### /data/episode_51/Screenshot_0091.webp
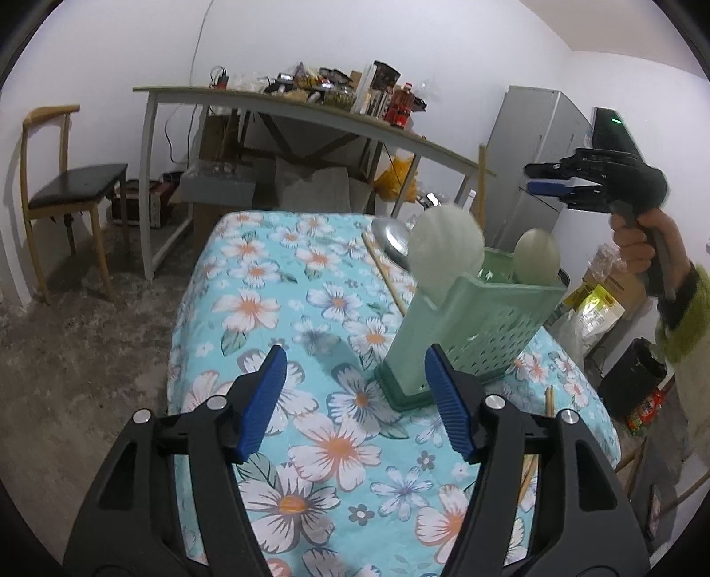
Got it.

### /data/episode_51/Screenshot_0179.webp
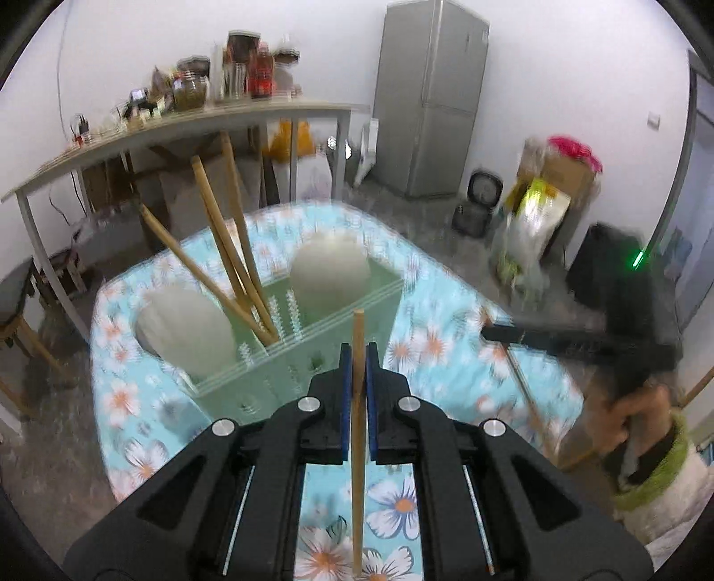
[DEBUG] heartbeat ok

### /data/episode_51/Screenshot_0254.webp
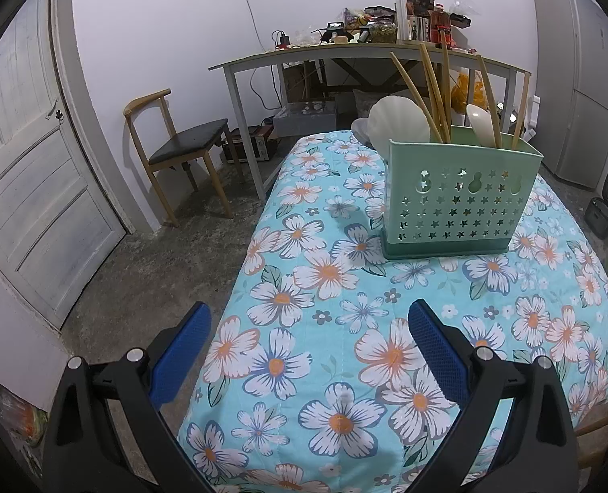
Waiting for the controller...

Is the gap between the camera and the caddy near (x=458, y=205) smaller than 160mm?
No
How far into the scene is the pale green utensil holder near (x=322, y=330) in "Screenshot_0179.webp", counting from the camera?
173mm
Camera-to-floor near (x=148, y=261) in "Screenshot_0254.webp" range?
1072mm
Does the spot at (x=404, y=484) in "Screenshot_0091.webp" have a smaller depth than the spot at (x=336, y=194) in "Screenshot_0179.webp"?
Yes
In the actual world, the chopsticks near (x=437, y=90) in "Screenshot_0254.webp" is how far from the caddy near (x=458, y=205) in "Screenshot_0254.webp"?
128mm
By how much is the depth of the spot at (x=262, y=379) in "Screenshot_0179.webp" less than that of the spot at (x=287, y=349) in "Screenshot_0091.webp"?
80mm
